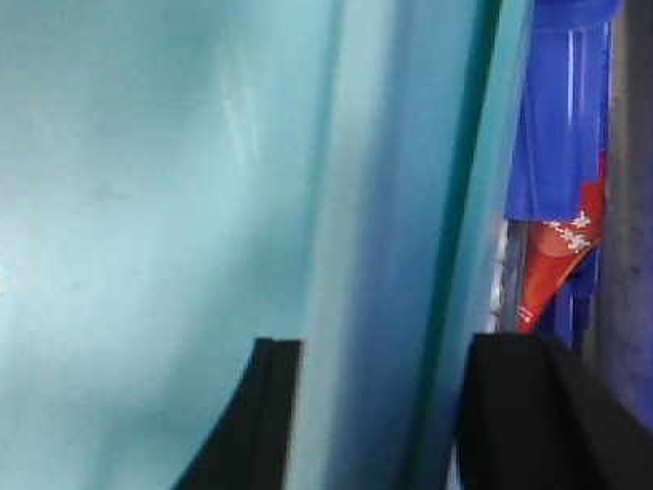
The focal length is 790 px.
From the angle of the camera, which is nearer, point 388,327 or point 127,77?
point 388,327

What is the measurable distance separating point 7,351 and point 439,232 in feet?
0.503

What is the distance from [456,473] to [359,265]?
0.037m

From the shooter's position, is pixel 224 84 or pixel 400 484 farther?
pixel 224 84

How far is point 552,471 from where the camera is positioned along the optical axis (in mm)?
86

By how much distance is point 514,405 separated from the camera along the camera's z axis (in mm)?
95

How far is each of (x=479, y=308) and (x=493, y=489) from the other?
3.1 cm

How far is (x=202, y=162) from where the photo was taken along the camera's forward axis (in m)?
0.225

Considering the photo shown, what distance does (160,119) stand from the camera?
225 mm

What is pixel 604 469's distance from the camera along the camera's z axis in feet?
0.253

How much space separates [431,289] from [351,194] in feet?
0.078

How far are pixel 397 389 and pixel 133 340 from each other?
0.452 feet

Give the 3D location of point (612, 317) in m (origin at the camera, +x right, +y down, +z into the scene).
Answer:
(0.140, 0.036, 0.385)

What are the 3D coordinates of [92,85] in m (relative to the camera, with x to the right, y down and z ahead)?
(-0.065, -0.045, 0.228)

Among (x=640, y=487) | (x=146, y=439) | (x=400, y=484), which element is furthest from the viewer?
(x=146, y=439)

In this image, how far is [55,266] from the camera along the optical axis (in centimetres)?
22.2

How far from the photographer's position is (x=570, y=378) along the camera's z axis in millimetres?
96

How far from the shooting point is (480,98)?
4.39 inches

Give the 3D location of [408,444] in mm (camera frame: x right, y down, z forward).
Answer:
(11, 25, 103)

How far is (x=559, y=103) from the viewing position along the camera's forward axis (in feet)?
1.151

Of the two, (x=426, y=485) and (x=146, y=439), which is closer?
(x=426, y=485)

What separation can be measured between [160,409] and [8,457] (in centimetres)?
4.0

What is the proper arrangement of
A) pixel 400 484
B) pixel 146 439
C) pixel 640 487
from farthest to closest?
pixel 146 439
pixel 400 484
pixel 640 487
